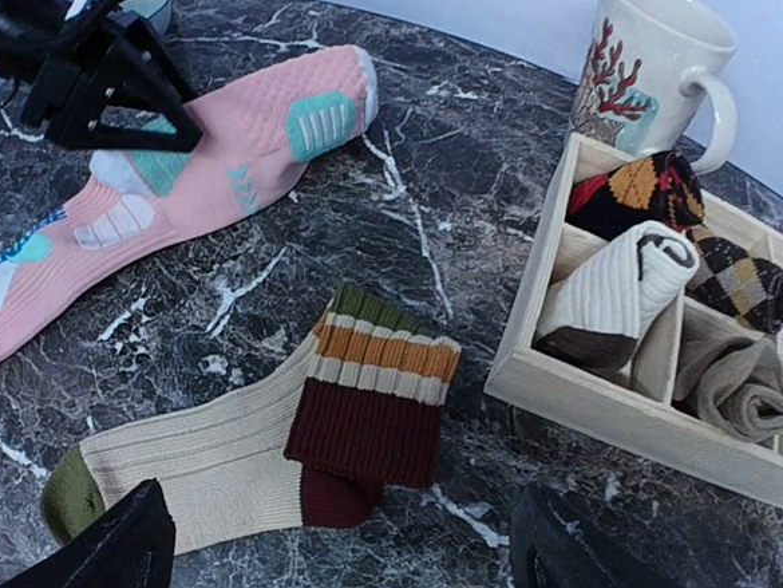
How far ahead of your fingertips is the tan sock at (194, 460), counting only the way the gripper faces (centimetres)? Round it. 9 cm
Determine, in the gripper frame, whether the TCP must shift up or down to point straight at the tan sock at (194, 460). Down
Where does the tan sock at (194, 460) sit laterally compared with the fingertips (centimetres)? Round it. Left: 7 cm
